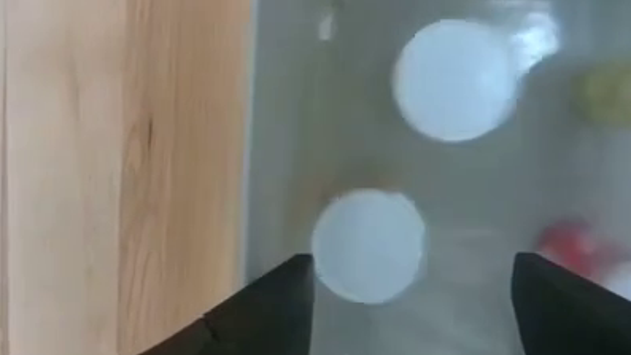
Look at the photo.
Q: Please tell me whether the point at x=530, y=347 or the point at x=104, y=247 is farther from the camera. Tell me briefly.
A: The point at x=104, y=247 lies farther out.
Q: What is the direct line distance between the point at x=530, y=347 and the point at x=216, y=66? Tell me briefly.
A: Around 13.7 centimetres, point to point.
Q: How far is the point at x=493, y=338 to the point at x=104, y=247? Tell me briefly.
A: Roughly 14.9 centimetres in a straight line.
Q: Tell me the distance from the viewpoint to the point at x=216, y=66. Tell me briefly.
A: I'd say 18.4 centimetres.
Q: Could you estimate how far the point at x=493, y=338 is from the camera? Tell me briefly.
A: Approximately 18.3 centimetres.
Q: Please estimate how far the point at x=263, y=147 lies from the point at x=461, y=188. Tell me briefly.
A: That's roughly 7.2 centimetres.
Q: Who is nearer to the camera, the point at x=461, y=188 or the point at x=11, y=215? Tell me briefly.
A: The nearer one is the point at x=461, y=188.
Q: Camera-to-point at x=263, y=147 range? Tell me briefly.
A: 18.6 centimetres.
